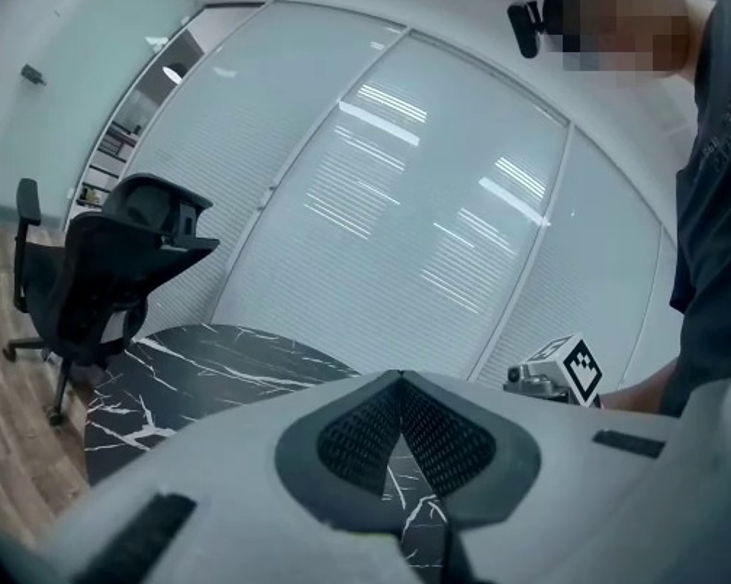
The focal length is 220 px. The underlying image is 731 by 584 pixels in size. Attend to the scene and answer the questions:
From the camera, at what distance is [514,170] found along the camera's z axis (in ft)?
2.491

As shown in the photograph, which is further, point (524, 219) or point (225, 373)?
point (524, 219)

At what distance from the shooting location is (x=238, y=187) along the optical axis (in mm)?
830

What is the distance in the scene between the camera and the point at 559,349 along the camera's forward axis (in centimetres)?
17.9

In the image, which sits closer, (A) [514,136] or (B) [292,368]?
(B) [292,368]

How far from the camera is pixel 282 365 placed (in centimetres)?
62.8

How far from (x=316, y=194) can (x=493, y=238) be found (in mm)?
748

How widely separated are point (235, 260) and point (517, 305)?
3.907 ft

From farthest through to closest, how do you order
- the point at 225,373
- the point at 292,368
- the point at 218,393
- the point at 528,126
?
the point at 528,126 → the point at 292,368 → the point at 225,373 → the point at 218,393

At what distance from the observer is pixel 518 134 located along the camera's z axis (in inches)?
29.16

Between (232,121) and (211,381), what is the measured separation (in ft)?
3.657

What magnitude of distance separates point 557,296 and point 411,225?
76.4cm

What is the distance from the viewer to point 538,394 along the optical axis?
0.577 ft

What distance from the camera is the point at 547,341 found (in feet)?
2.635

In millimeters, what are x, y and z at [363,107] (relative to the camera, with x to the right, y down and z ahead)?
(-36, -809, 777)

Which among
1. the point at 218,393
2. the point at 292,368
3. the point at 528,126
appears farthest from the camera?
the point at 528,126

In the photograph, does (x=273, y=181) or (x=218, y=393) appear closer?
(x=218, y=393)

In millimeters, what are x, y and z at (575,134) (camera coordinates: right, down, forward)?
(1167, -880, 701)

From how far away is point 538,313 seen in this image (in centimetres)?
79.7

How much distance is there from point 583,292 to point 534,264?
359mm

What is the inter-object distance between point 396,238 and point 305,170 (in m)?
0.471

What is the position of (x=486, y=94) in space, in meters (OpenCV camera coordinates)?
(0.583, -0.991, 0.733)

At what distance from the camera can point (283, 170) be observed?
0.812m
